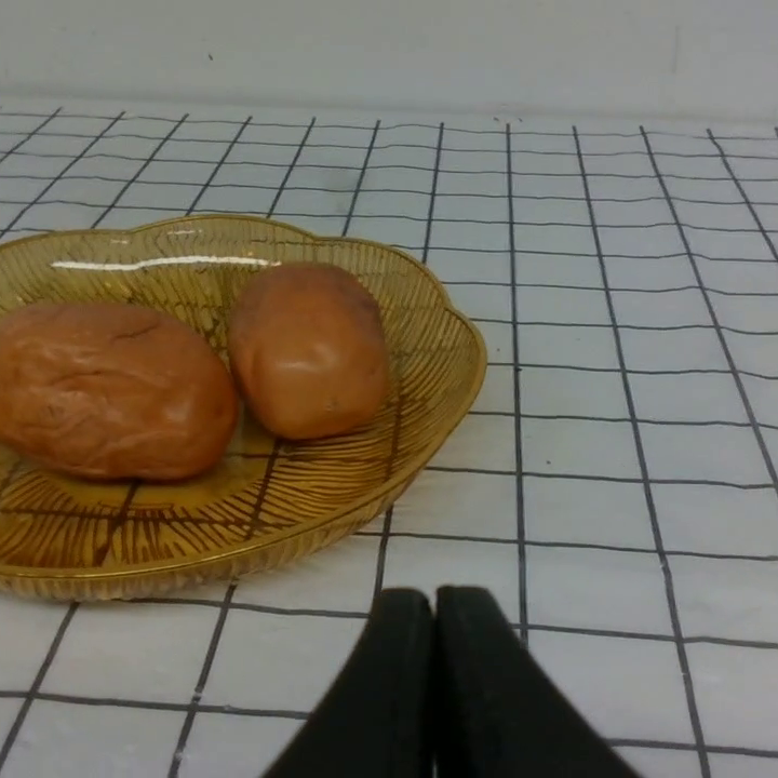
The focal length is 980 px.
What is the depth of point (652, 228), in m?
0.567
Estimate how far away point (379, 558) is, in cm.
33.8
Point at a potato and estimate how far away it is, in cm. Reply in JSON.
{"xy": [101, 381], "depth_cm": 33.0}
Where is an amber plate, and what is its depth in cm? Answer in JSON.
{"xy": [48, 536], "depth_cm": 34.6}
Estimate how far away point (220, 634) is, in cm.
31.0
